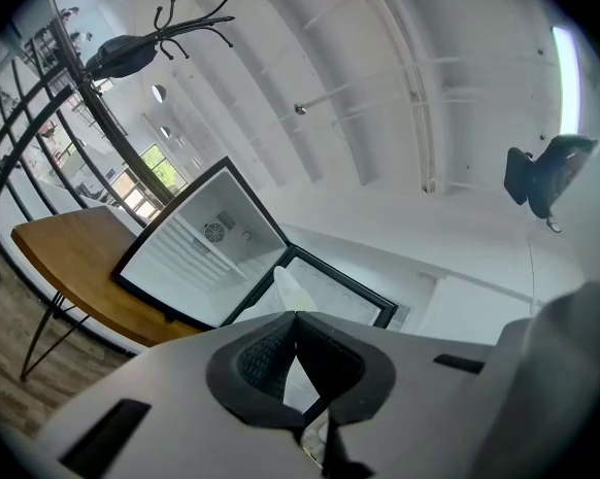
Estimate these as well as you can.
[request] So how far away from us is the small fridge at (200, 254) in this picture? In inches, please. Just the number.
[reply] 25
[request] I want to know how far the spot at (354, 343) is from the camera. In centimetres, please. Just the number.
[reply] 6
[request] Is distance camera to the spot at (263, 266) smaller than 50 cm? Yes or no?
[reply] No
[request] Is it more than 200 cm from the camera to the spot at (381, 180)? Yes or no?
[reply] Yes
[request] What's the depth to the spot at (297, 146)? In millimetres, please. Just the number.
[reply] 3343
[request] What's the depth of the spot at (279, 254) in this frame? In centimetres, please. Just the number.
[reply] 69
